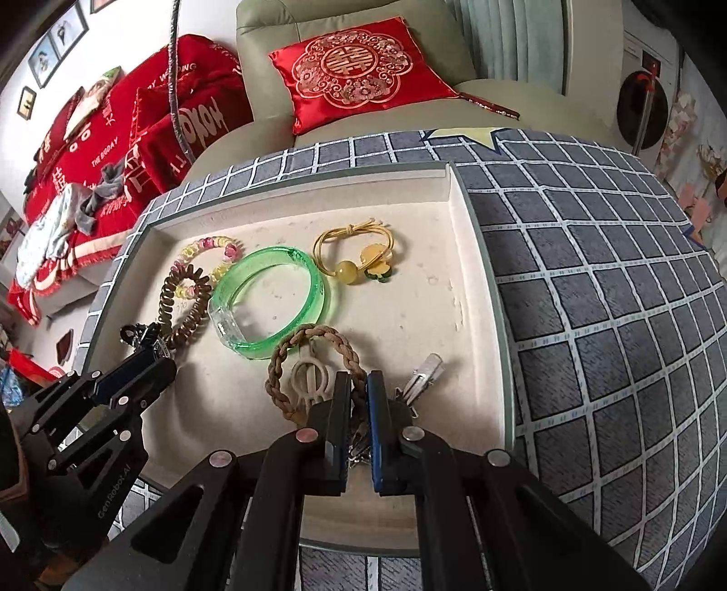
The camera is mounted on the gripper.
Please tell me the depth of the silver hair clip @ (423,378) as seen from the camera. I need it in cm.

12.3

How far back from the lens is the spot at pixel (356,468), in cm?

11.5

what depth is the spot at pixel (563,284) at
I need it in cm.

13.9

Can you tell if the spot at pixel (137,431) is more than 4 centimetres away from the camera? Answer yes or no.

Yes.

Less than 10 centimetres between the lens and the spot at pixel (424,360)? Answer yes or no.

No.

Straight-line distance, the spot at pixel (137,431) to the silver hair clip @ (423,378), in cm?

14.4

